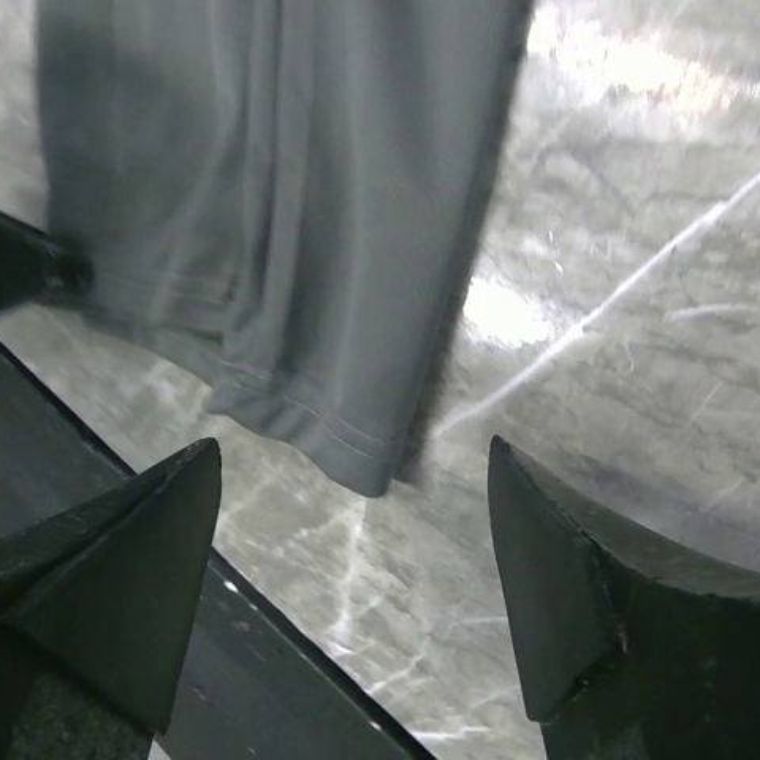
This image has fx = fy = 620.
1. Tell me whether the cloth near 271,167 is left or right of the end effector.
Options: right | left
left
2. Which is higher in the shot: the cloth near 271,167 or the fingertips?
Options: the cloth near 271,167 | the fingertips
the cloth near 271,167
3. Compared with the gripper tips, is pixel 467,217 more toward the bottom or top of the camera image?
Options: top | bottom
top
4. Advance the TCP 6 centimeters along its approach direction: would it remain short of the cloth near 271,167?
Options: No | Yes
Yes
